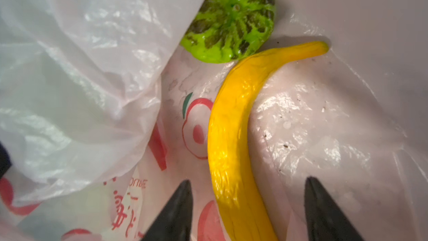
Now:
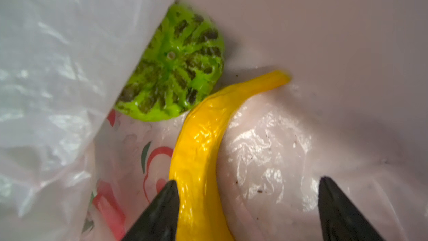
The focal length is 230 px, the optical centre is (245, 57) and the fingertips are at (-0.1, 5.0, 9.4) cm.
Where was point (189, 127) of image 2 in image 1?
[232, 78]
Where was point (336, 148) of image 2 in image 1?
[362, 118]
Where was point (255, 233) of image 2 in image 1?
[276, 181]
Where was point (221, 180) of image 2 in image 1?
[252, 132]
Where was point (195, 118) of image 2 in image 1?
[238, 72]
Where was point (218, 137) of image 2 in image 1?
[255, 91]
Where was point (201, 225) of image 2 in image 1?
[232, 162]
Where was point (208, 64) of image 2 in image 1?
[263, 24]
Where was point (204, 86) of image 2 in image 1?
[255, 43]
